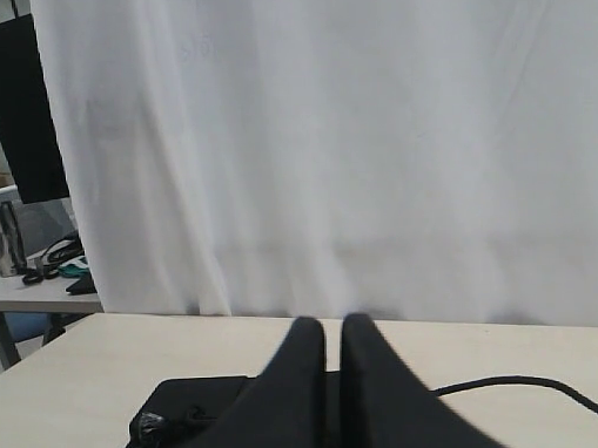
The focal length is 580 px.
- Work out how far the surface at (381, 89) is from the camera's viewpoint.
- 70.4 cm
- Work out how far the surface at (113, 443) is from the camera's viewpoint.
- 64.5 cm
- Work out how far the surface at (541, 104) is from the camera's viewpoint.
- 64.2 cm
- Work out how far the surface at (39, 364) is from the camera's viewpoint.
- 87.8 cm
